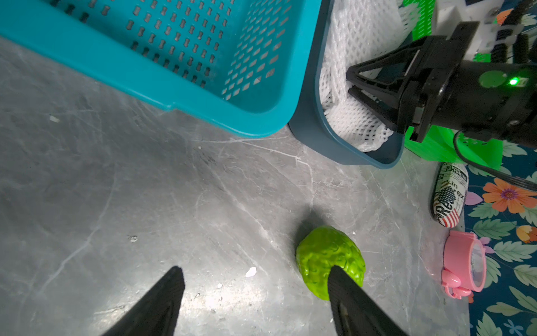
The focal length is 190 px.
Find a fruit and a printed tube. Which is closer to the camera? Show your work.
Fruit: at (325, 256), depth ~ 19.4 cm
Printed tube: at (449, 195), depth ~ 40.1 cm
Compare the depths: 19.4 < 40.1
Closer to the camera: fruit
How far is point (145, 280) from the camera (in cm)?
16.0
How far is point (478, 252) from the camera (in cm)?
43.1
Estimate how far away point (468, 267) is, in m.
0.395
